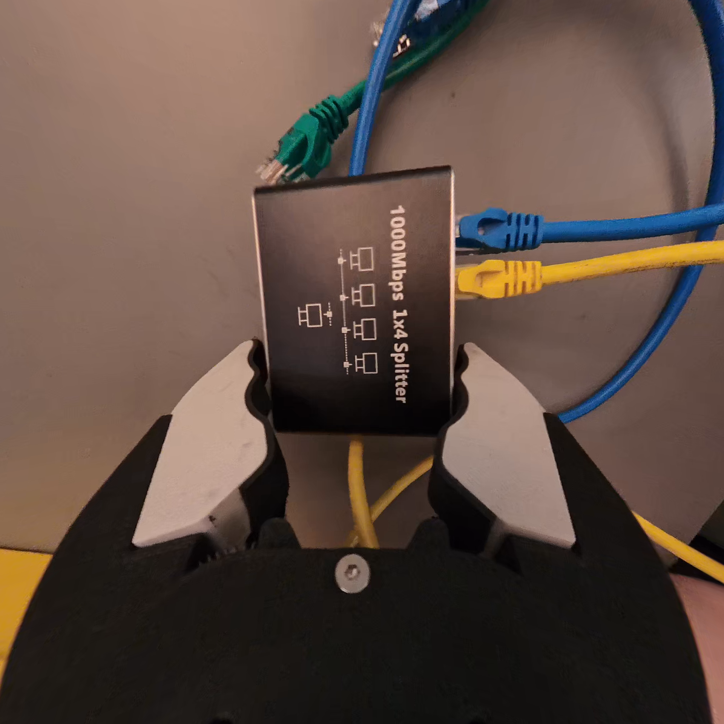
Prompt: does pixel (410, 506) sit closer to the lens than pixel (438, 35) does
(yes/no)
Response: no

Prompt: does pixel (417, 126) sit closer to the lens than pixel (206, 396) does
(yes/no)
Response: no

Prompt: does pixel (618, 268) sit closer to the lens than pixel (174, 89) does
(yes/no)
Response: yes

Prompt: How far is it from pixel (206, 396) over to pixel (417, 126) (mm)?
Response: about 134 millimetres

